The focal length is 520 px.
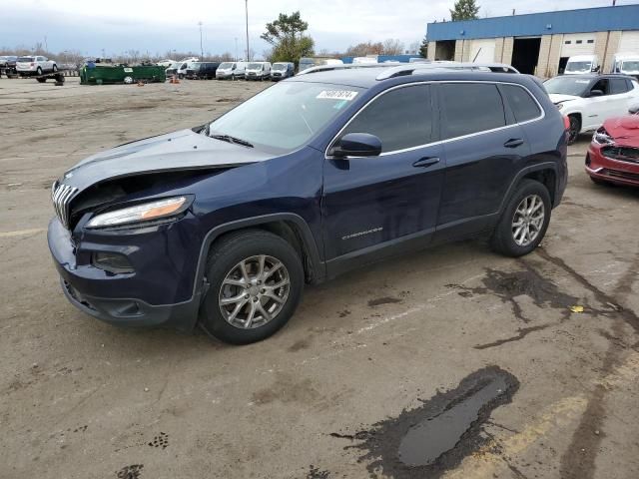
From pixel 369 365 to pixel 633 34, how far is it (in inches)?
1879

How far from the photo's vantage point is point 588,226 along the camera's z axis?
6344mm

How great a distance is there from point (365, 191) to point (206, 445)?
199 centimetres

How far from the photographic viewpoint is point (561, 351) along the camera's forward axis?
11.4ft

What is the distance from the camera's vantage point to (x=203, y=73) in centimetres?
5228

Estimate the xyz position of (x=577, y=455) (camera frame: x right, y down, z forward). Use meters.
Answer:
(1.28, 1.08, 2.57)

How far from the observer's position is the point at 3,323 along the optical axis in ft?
12.4

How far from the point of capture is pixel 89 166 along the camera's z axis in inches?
137

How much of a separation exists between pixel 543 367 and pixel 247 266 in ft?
6.59

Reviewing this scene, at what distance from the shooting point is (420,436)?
8.80 ft

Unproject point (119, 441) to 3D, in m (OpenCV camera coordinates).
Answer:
(-1.04, 1.05, 2.67)

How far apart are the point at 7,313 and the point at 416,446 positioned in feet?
10.5

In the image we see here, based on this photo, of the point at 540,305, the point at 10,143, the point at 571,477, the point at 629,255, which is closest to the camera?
the point at 571,477

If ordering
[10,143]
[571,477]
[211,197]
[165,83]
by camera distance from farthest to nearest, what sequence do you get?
[165,83]
[10,143]
[211,197]
[571,477]

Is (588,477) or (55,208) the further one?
(55,208)

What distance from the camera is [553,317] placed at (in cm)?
396

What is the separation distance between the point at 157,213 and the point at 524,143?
345 centimetres

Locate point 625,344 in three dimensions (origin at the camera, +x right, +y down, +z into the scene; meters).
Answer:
(2.13, 0.73, 3.59)

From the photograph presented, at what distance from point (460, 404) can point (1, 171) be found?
9.13m

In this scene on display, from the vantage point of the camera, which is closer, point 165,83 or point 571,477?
point 571,477

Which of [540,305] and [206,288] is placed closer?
[206,288]

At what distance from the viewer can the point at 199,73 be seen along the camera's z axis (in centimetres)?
5212

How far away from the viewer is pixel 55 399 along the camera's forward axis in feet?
9.81
